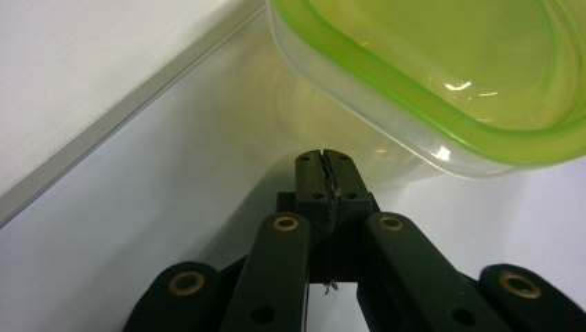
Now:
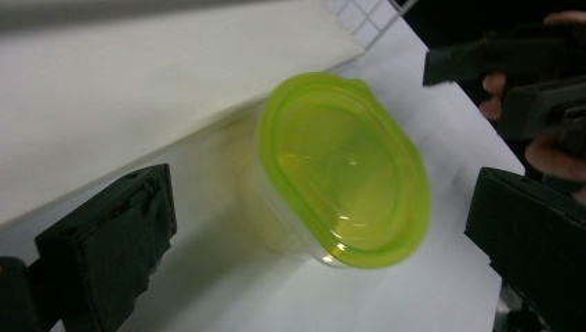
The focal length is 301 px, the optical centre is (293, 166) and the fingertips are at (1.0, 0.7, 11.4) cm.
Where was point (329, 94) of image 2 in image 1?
out of view
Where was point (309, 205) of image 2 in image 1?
[390, 64]
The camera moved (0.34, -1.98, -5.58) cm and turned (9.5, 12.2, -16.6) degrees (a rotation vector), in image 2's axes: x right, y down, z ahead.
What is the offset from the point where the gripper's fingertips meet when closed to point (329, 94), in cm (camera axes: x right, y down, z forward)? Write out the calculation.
Match in image 1: out of view, so can't triangulate
Estimated depth ~ 16.5 cm
Right of the camera = (x - centre x) * depth / focal length = (329 - 293) * 16.5 / 301 = 2.0 cm
Down from the camera = (y - centre y) * depth / focal length = (94 - 166) * 16.5 / 301 = -3.9 cm
From the fingertips = (right, down, depth) - fingertips = (2.0, -3.9, 16.5) - (1.0, 0.7, 11.4) = (1.0, -4.6, 5.1) cm
Would closing now pinch that exact spot? no
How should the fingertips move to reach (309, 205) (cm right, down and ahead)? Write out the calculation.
Match in image 1: (390, 64)
Lens distortion: small
With the camera's turn undone = (390, 64) rotated by (-9.5, -12.2, 16.6) degrees = (337, 140)
Shift in y = 140 - 205 = -65 px
Pixels from centre = 140 - 166 = -26 px
Depth = (focal length * move down - pixels from centre * move ahead) / shift = (301 * (-1.98) - (-26) * (-5.58)) / (-65) = (-595.98 - 145.08) / (-65) = -741.06 / (-65) = 11.4 cm
Right of the camera = (x - centre x) * depth / focal length = (309 - 293) * 11.4 / 301 = 0.6 cm
Down from the camera = (y - centre y) * depth / focal length = (205 - 166) * 11.4 / 301 = 1.5 cm
From the fingertips = (right, down, depth) - fingertips = (0.6, 1.5, 11.4) - (1.0, 0.7, 11.4) = (-0.4, 0.8, 0.0) cm
Would closing now pinch that exact spot? yes
